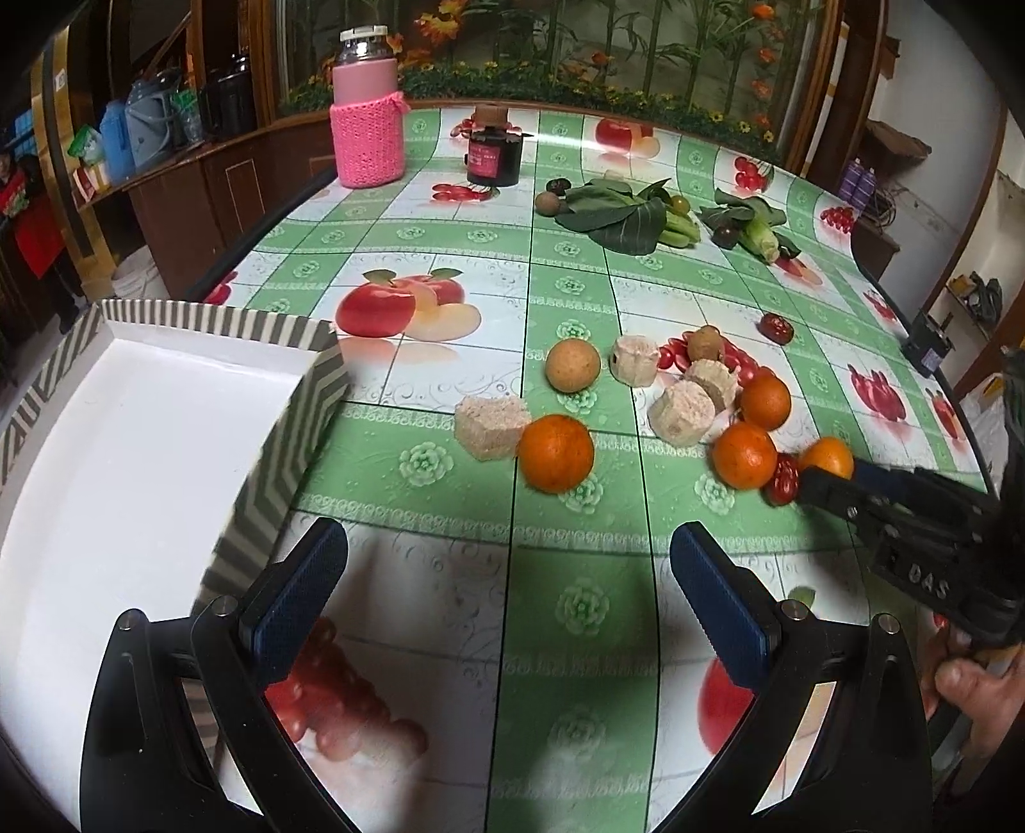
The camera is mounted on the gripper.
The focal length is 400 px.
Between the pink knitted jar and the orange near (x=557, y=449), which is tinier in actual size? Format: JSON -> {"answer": "orange"}
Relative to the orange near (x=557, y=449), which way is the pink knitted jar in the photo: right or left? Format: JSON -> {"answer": "left"}
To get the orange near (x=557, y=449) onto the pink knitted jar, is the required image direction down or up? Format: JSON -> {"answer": "up"}
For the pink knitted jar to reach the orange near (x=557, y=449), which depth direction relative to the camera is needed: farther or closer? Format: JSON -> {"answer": "closer"}
